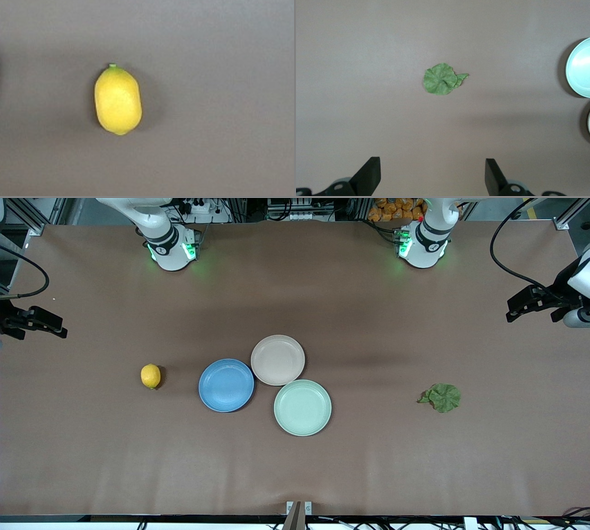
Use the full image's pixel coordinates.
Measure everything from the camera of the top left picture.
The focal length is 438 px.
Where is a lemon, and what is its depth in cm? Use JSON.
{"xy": [120, 98], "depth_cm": 54.4}
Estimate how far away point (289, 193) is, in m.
0.628
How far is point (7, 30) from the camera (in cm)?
59.4
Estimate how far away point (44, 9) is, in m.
0.589
